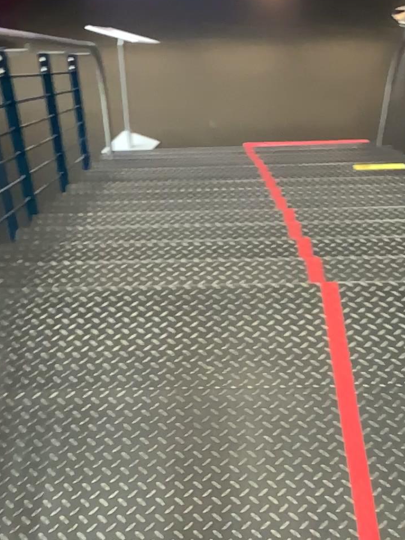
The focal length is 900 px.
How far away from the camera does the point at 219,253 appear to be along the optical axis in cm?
328

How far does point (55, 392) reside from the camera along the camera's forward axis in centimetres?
241

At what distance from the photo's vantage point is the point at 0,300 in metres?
2.80

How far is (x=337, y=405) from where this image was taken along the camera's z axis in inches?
82.9

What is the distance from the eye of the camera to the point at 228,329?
8.47 feet

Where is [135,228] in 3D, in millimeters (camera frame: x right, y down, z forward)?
(-279, -173, 3728)

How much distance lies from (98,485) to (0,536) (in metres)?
0.25

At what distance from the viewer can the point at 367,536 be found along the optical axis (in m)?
2.06

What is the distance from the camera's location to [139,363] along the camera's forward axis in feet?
8.13

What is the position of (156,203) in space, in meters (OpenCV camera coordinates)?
(-0.22, -0.32, 4.23)

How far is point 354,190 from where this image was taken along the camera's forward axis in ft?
14.7

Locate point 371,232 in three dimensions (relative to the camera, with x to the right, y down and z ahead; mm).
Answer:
(661, -147, 3513)

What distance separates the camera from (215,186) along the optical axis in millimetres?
4606
